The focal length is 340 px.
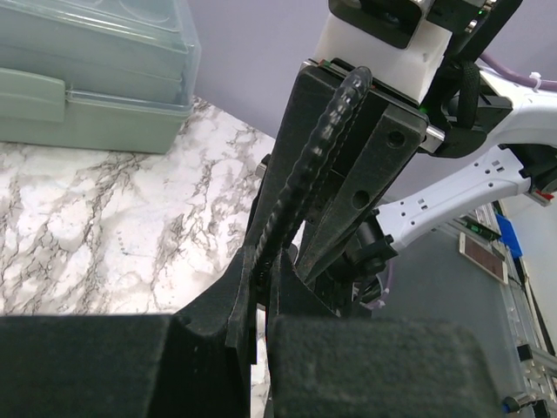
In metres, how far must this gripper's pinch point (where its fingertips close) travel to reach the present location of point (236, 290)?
0.055

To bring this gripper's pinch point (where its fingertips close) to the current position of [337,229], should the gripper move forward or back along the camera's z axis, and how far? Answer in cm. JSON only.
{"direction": "forward", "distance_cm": 2.0}

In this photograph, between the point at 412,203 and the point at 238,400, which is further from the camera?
the point at 412,203

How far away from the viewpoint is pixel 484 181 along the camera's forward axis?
444 millimetres

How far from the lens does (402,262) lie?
71.4 cm

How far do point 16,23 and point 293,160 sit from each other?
387mm

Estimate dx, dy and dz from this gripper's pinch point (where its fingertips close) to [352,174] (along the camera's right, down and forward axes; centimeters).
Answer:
(4.1, -3.7, 1.5)

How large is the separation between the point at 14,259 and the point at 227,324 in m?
0.455

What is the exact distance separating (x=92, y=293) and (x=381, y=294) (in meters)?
0.473

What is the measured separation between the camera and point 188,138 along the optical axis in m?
0.643

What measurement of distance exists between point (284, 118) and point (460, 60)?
0.474 feet

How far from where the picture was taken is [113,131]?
1.653 ft

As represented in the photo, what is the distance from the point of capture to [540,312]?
2275 millimetres

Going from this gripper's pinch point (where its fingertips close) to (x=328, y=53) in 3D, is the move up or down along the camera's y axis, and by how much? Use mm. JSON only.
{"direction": "up", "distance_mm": 98}

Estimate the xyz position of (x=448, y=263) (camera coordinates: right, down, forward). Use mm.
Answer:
(388, 116, 787)

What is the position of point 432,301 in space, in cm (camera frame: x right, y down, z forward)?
(30.6, 17.9, 68.8)

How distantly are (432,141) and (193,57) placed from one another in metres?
0.396

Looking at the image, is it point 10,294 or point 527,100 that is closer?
point 527,100

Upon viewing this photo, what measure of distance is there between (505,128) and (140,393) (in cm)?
36.8

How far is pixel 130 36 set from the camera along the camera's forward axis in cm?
41.2

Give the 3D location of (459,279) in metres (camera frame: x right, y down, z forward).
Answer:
(0.405, 0.151, 0.769)

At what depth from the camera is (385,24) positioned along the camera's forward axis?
5.68 inches

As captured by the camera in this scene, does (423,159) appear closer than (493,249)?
Yes

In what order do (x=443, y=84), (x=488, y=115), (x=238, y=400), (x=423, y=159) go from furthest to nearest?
(x=423, y=159) > (x=488, y=115) > (x=443, y=84) > (x=238, y=400)

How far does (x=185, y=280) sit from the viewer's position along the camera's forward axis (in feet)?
1.588

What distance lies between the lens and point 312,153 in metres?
0.100

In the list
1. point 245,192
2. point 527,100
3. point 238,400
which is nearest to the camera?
point 238,400
